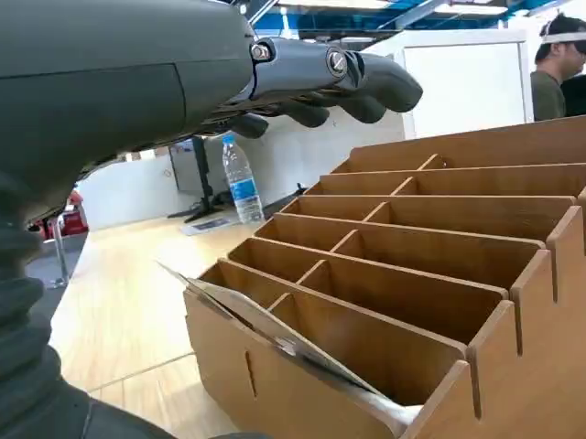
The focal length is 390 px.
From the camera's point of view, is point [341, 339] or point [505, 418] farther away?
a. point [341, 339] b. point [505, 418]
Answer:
a
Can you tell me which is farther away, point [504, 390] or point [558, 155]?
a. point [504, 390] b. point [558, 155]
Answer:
b
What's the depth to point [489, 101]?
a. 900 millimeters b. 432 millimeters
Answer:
b
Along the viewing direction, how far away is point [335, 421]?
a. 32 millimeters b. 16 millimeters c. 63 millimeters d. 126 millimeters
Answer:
d
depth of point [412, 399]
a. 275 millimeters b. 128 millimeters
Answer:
b
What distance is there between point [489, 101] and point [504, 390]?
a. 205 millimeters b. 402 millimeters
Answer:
b
